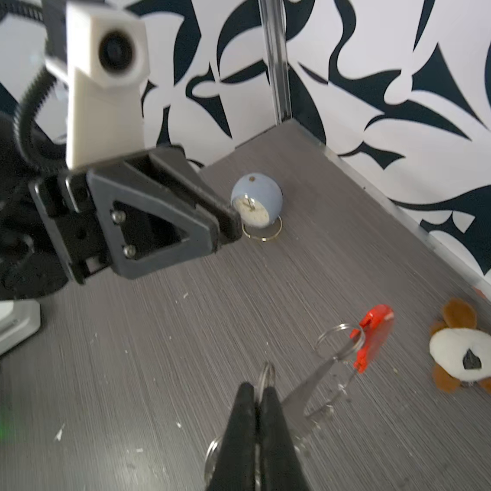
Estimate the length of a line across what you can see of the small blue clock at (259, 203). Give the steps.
Physical size ≈ 9.1 cm
Edge pixels: (242, 175), (273, 224)
Size in the image = √((273 - 242)² + (224 - 175)²) = 58 px
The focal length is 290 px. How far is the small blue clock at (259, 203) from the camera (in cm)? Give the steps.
Distance = focal length × physical size / size in the image = 290 × 9.1 / 58 = 45.5 cm
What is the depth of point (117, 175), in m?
0.16
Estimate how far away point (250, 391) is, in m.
0.09
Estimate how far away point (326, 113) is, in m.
0.61
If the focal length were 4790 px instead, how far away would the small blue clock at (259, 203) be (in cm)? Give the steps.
Distance = focal length × physical size / size in the image = 4790 × 9.1 / 58 = 751.5 cm
